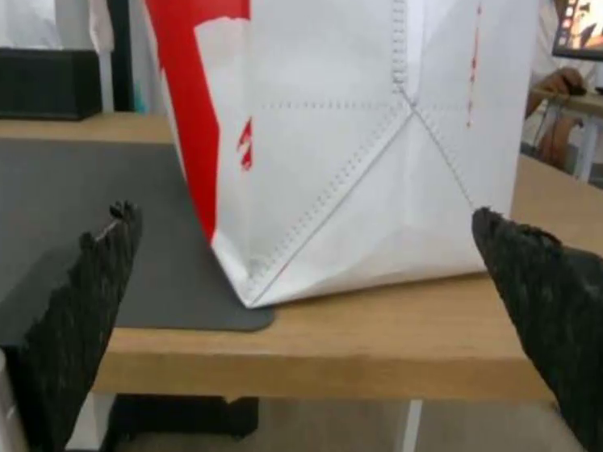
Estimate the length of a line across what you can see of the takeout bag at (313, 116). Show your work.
Real size ~ 23.1 cm
Opposite edges: (169, 116), (522, 116)
Size in pixels = 522 - 169 = 353 px
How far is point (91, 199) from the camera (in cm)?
40.8
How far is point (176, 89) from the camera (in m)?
0.247
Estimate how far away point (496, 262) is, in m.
0.111
